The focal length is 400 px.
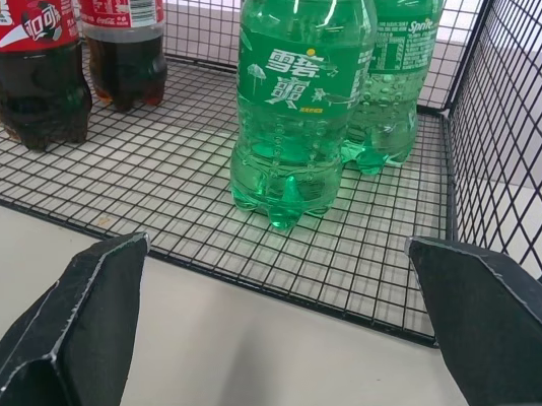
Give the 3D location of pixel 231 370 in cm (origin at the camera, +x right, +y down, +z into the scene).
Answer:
(-1.6, 6.9, 16.3)

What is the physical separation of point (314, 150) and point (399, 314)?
0.296 feet

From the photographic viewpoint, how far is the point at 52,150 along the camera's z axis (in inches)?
10.85

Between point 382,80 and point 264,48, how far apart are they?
0.345 feet

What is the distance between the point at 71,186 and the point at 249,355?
0.504ft

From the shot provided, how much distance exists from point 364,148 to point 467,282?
0.213 m

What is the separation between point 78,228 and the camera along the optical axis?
0.700ft

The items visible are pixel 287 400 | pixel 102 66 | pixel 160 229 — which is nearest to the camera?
pixel 287 400

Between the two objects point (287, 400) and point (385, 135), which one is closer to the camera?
point (287, 400)

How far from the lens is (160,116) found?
34.1 cm

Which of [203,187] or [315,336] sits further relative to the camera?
[203,187]

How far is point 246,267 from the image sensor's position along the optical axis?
0.676 ft

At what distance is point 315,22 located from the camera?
170 millimetres

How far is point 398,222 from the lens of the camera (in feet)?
0.822

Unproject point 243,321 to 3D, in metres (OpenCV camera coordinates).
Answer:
(-0.013, 0.054, 0.182)

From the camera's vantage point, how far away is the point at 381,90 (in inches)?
10.25

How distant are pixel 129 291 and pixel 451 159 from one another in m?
0.291

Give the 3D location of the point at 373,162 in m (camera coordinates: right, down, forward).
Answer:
(0.072, -0.028, 0.290)

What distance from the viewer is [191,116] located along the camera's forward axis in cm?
34.6

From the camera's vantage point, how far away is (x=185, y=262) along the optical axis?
20.4 cm

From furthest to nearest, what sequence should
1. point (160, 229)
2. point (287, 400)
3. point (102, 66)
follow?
point (102, 66)
point (160, 229)
point (287, 400)

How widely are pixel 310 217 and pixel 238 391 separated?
0.117m

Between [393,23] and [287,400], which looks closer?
[287,400]
